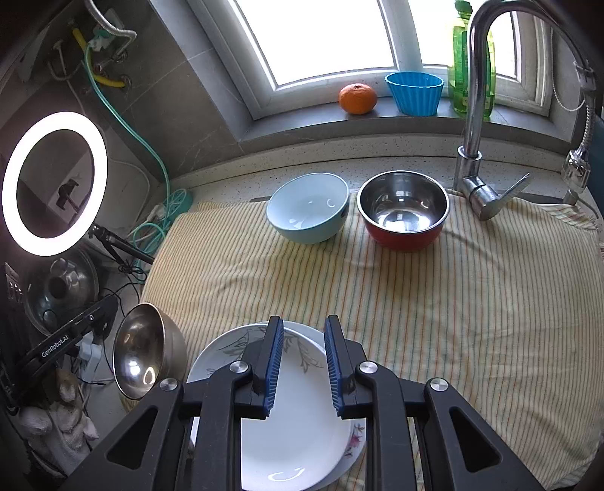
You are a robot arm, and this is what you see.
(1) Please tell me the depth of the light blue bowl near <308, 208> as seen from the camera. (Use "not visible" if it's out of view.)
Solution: 32.1 centimetres.
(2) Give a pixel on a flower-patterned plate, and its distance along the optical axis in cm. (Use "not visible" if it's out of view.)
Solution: <223, 351>, 23.4 centimetres
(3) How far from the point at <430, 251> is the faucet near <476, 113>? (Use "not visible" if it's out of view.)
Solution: 18.5 centimetres.
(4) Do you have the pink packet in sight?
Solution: Nope.
